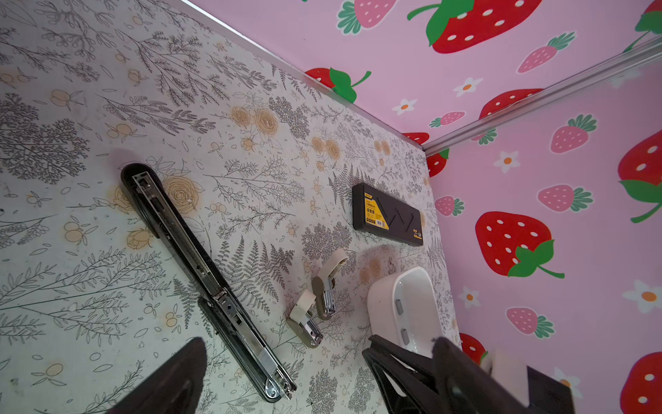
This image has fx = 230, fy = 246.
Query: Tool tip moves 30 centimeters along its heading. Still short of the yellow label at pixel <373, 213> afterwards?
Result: yes
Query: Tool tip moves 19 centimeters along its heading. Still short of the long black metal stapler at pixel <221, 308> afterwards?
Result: no
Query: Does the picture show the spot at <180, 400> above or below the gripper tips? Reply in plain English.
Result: In the picture, the spot at <180, 400> is below the gripper tips.
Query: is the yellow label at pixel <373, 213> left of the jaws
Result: no
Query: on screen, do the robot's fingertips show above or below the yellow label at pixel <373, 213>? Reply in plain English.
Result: The robot's fingertips appear below the yellow label at pixel <373, 213> in the 2D image.
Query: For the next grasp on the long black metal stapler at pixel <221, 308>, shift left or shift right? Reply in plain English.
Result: Measured against the claw, the long black metal stapler at pixel <221, 308> lies left.
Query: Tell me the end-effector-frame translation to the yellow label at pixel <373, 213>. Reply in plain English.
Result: The TCP reaches the yellow label at pixel <373, 213> after a tool-frame translation of 10.9 centimeters to the right, 11.5 centimeters down and 35.7 centimeters forward.
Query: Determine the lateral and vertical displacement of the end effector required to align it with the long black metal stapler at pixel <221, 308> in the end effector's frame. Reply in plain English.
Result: The alignment correction needed for the long black metal stapler at pixel <221, 308> in the end effector's frame is 10.1 centimeters to the left and 9.8 centimeters down.
